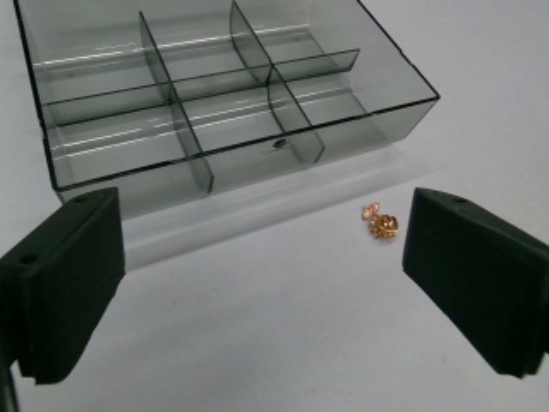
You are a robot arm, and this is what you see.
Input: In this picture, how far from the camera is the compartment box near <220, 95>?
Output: 219 millimeters
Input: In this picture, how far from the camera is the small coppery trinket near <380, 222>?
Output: 203 millimeters
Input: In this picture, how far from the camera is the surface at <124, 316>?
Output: 152 millimeters
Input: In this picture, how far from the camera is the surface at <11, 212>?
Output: 161 millimeters
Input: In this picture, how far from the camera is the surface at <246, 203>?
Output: 193 millimeters
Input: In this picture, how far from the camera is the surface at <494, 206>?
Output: 230 millimeters
